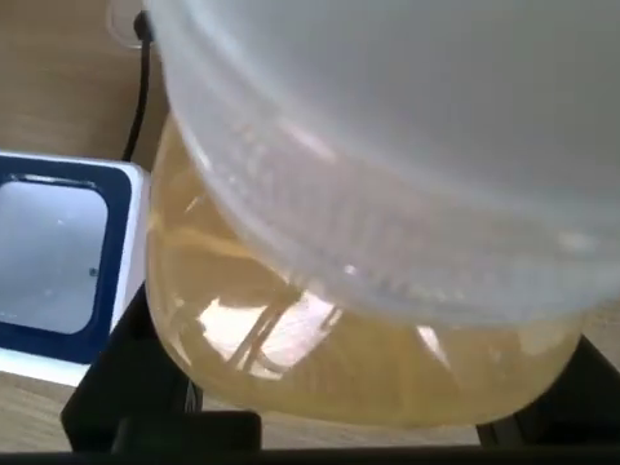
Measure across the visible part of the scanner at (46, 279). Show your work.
Real span ≈ 9.8 cm
Edges: (29, 376), (68, 158)
Span in pixels = √((68 − 29)² + (376 − 158)²) = 221 px
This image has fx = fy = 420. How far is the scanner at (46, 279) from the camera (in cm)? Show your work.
Distance = focal length × real span ÷ span in pixels = 420 × 9.8 ÷ 221 = 18.6 cm
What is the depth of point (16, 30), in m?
0.310
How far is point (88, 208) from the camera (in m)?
0.188
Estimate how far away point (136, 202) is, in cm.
18.6
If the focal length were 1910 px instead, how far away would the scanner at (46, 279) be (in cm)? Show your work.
Distance = focal length × real span ÷ span in pixels = 1910 × 9.8 ÷ 221 = 84.7 cm
